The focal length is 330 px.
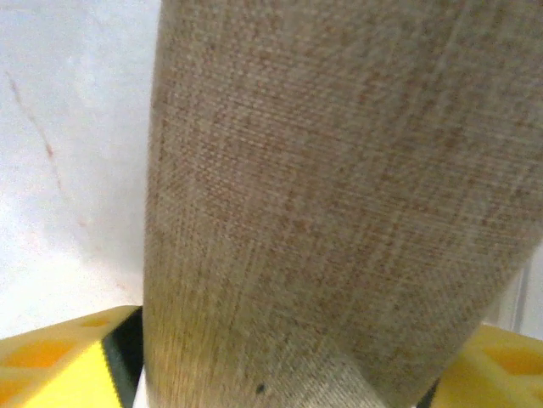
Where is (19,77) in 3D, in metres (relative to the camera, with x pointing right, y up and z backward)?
(-0.061, 0.031, -0.081)

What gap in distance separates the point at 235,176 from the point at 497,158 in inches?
1.53

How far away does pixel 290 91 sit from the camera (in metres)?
0.050

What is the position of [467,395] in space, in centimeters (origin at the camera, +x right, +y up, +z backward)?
(3.9, -3.7, -6.5)

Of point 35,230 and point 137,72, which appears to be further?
point 35,230

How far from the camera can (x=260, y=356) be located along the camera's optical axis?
2.54 inches

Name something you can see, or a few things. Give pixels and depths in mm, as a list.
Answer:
- pouch (339,170): 51 mm

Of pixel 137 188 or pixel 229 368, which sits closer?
pixel 229 368

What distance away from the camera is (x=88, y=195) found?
9.4cm

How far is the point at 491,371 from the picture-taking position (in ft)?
0.198

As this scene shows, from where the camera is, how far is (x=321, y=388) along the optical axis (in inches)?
2.52

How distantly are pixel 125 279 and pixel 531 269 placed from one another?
0.115 m

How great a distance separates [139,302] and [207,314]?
57 mm

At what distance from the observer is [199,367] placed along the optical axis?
2.75 inches

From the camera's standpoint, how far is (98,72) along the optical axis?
3.03 inches

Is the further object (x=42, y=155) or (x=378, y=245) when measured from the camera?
(x=42, y=155)

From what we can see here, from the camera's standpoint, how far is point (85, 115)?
83 mm
